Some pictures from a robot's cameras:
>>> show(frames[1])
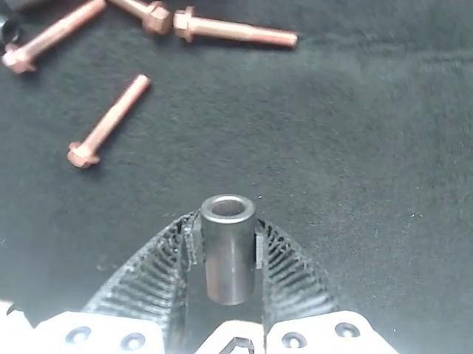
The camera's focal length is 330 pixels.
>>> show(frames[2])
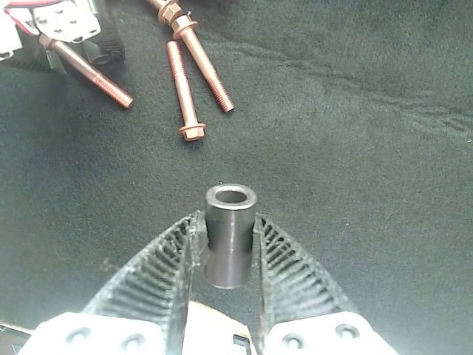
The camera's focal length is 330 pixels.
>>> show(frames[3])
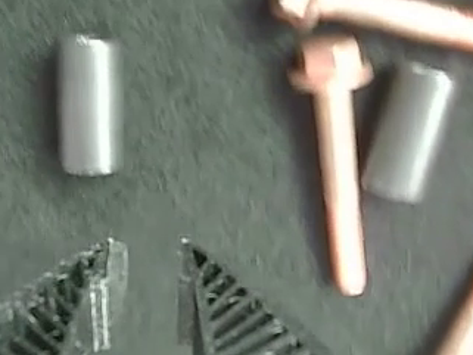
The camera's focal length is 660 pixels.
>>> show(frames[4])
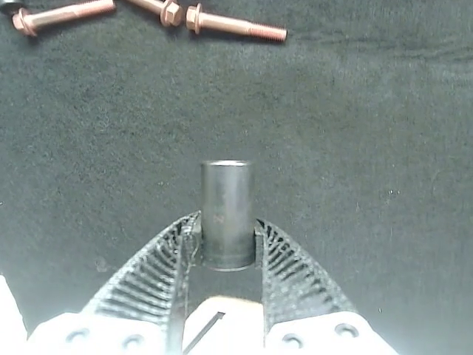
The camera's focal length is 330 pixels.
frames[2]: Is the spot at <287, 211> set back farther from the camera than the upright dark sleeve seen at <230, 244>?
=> yes
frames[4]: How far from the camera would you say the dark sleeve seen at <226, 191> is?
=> about 4.5 in
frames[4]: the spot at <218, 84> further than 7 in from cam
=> yes
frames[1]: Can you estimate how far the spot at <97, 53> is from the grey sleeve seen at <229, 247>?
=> about 7.0 in
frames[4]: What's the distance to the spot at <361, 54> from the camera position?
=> about 10.1 in
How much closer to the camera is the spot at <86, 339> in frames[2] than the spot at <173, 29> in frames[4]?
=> 7.4 in
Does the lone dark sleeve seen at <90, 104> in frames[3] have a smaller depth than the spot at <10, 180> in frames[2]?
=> yes
